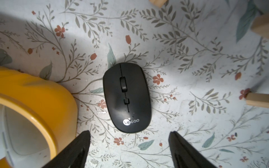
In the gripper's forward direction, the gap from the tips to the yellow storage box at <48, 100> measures 2.2 centimetres.
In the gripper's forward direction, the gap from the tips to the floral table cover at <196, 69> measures 6.4 centimetres.
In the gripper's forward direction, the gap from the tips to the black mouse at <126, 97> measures 4.1 centimetres.
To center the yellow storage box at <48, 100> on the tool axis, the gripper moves 9.3 centimetres to the left and 2.4 centimetres up.
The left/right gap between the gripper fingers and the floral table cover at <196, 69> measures 9.1 centimetres to the right.
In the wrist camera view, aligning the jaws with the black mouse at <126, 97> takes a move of 0.6 centimetres to the left and 1.5 centimetres up.
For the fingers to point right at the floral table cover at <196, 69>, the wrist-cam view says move up.
